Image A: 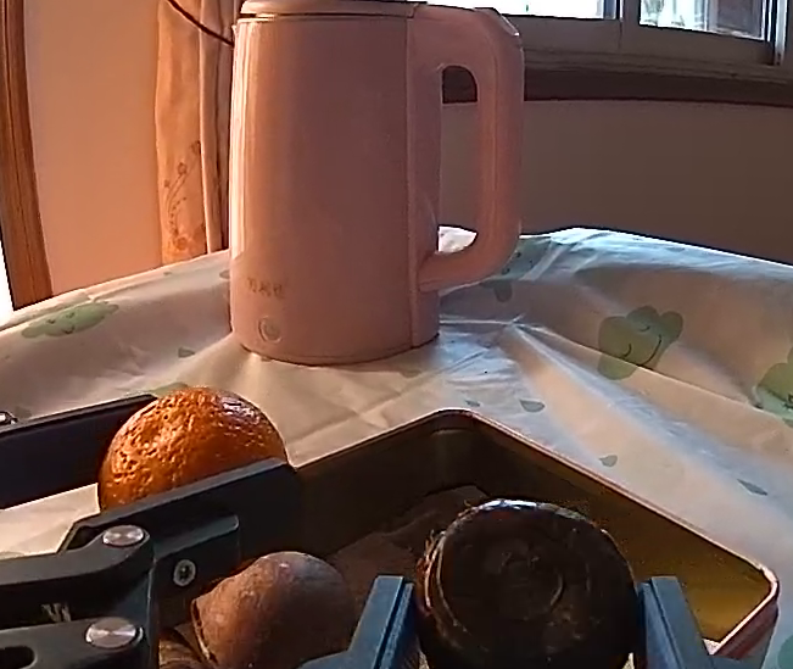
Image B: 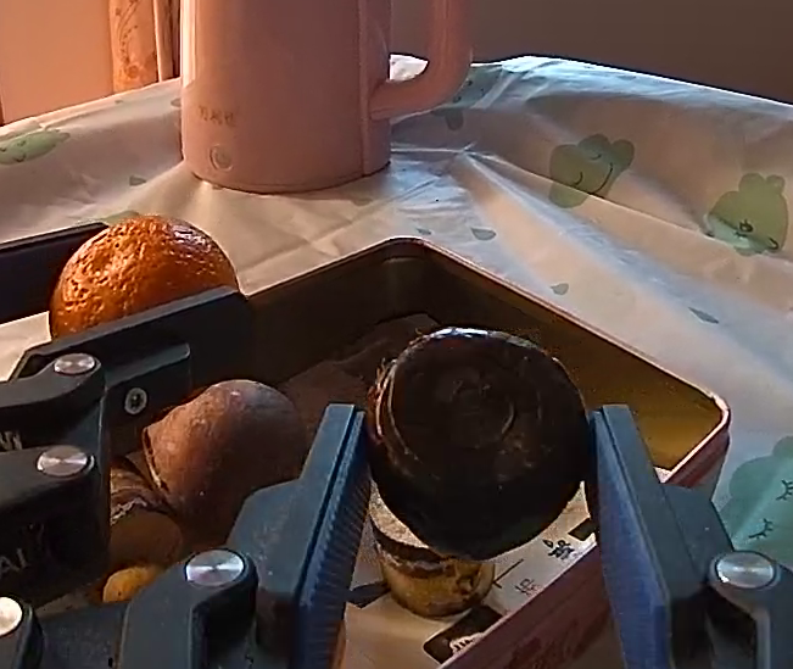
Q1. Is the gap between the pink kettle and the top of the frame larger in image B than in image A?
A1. no

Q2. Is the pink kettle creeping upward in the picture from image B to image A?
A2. no

